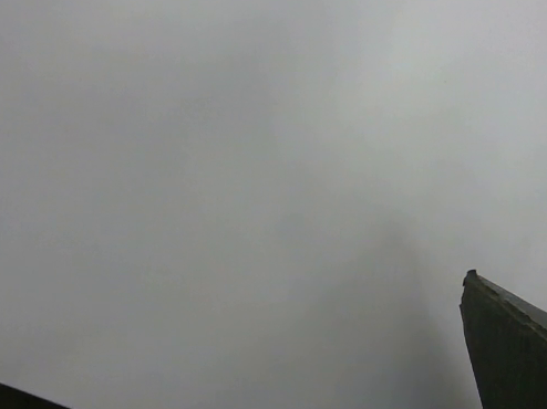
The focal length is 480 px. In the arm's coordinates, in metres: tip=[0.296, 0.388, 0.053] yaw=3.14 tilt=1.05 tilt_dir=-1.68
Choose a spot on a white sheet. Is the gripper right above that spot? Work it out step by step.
White sheet: at (205, 161)
Spot straight below the gripper: (306, 290)
Error right in the image ≈ -0.040 m
Error up in the image ≈ 0.050 m
Image right, in the arm's axes = (cos(yaw), sin(yaw)) = (cos(3.14), sin(3.14)) = (-1.000, 0.002)
Image up, in the arm's axes = (-sin(yaw), cos(yaw)) = (-0.002, -1.000)
Move = error right × image right + error up × image up = -0.040 × (-1.000, 0.002) + 0.050 × (-0.002, -1.000) = (0.040, -0.050) m
Target = tip + move = (0.296, 0.388) + (0.040, -0.050) = (0.336, 0.338) m
Length of the move = √(0.040² + (-0.050)²) = 0.064 m
Lined up (within 0.02 m)? 0.064 ≥ 0.02, so no
